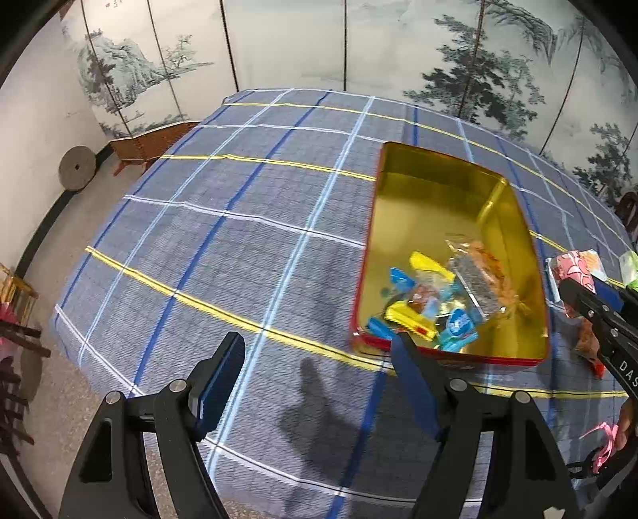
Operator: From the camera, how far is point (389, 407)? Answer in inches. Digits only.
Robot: 6.4
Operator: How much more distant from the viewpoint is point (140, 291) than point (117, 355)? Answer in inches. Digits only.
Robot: 1.5
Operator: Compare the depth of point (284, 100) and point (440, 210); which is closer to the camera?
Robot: point (440, 210)
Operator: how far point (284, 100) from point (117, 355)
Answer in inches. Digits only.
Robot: 22.0
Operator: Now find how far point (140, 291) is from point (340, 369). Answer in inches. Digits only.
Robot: 8.8
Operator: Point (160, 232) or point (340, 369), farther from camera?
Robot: point (160, 232)
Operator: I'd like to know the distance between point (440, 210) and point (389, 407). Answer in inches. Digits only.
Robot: 8.8
